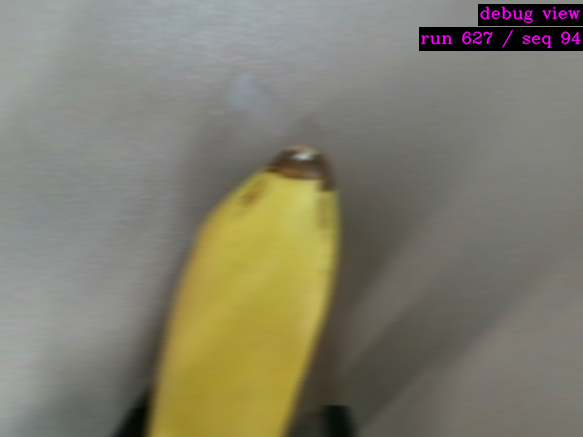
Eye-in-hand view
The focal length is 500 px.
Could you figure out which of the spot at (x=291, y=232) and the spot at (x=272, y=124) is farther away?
The spot at (x=272, y=124)

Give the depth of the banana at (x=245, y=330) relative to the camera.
4.4 inches

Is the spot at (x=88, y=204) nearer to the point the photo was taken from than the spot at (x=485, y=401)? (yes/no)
Yes

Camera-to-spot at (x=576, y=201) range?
5.6 inches

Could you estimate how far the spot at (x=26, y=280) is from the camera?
5.1 inches

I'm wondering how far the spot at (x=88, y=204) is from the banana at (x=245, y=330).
2.1 inches

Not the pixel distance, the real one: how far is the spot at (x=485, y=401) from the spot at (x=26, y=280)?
5.5 inches

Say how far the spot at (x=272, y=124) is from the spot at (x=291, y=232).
1.4 inches

